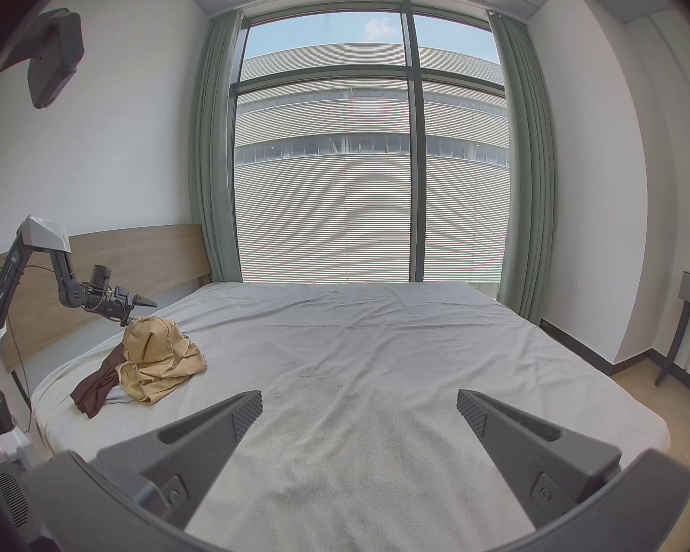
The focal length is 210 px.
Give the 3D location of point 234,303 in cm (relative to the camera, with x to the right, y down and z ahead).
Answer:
(-61.8, 14.7, 109.7)

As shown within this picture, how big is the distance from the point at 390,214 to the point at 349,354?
1194 mm

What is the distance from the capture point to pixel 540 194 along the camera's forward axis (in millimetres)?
1128

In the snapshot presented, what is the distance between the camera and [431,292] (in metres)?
1.199

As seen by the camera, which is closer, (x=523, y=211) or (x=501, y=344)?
(x=501, y=344)

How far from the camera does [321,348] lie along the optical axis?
668 millimetres

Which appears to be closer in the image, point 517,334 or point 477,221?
point 517,334

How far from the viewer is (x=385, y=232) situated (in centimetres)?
156.3

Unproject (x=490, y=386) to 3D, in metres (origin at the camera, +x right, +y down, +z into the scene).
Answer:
(0.363, 0.276, 0.414)

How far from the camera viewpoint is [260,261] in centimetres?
163.4

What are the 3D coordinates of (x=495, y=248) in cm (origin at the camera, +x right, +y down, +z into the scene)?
(116.6, -22.4, 140.8)

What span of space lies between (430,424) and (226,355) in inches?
25.14

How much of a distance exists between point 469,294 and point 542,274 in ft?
2.563

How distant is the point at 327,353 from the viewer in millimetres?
638

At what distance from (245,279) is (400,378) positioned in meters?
1.535

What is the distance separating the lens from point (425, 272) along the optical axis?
148.9 centimetres

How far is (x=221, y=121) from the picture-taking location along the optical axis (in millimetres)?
1242

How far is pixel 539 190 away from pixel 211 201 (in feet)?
7.982

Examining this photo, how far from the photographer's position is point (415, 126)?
126.1cm

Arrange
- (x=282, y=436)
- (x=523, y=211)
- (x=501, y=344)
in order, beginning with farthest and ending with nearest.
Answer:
(x=523, y=211) → (x=501, y=344) → (x=282, y=436)

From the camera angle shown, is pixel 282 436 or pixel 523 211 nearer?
pixel 282 436

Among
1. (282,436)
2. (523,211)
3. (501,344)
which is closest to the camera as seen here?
(282,436)

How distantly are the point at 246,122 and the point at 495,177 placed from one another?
202.4cm
